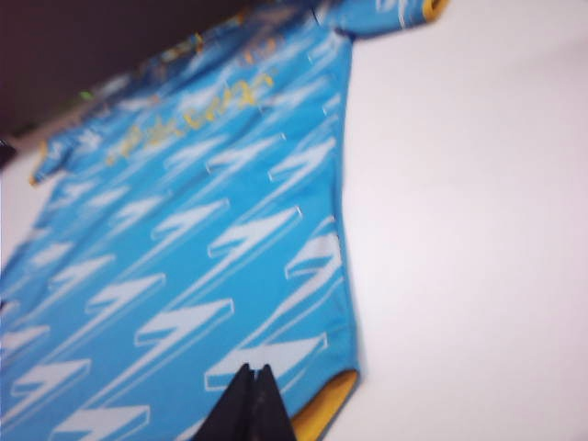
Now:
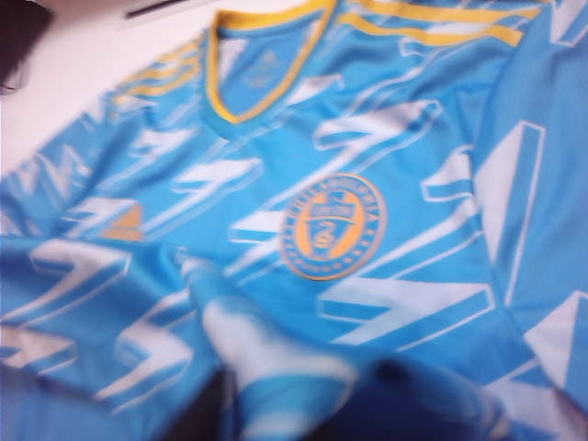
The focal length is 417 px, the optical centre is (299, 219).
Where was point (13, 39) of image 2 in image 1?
out of view
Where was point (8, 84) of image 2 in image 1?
out of view
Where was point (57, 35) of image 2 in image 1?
[19, 157]
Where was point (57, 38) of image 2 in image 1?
[19, 158]
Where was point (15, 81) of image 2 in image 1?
out of view
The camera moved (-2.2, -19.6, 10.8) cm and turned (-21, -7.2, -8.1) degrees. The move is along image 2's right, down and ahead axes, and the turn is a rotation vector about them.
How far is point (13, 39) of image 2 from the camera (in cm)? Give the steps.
Match in image 1: out of view, so can't triangulate
Depth: about 72.2 cm
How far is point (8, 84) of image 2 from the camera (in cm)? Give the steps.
Match in image 1: out of view, so can't triangulate
Depth: about 69.4 cm
